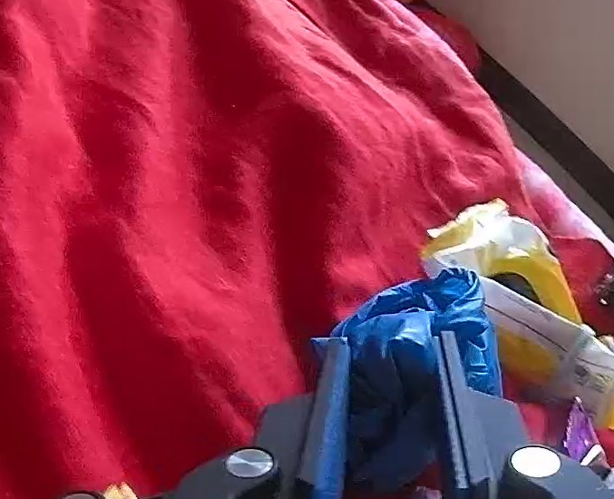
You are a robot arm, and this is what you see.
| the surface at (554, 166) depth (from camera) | 1.358m. |
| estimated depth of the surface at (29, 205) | 0.134m. |
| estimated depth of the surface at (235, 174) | 0.176m. |
